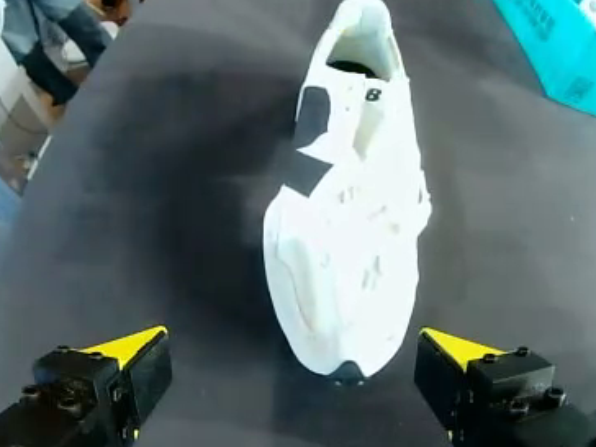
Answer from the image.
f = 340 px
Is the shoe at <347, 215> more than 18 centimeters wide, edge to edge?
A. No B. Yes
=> A.
